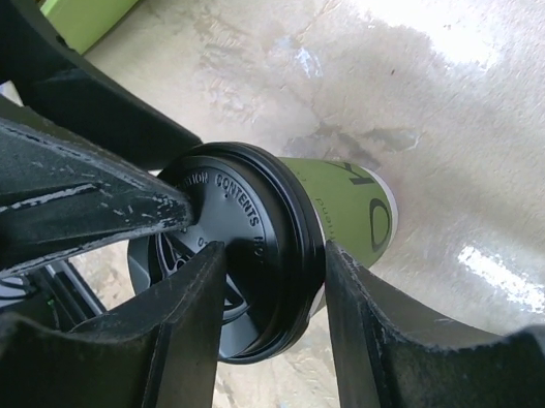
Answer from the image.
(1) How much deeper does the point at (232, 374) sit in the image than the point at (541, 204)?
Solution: around 160 mm
